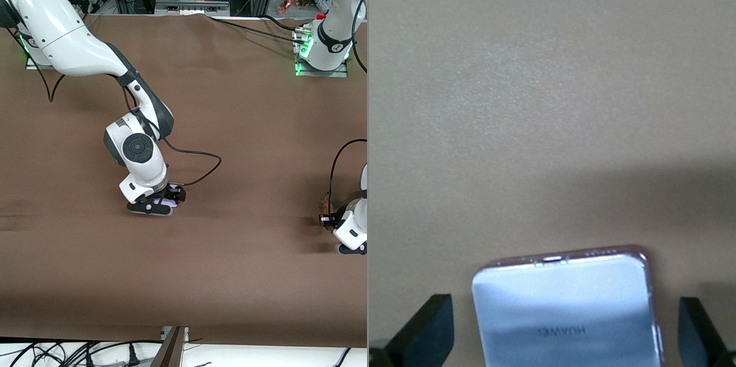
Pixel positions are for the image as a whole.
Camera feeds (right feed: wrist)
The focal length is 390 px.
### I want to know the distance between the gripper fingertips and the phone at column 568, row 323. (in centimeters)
0.7 cm

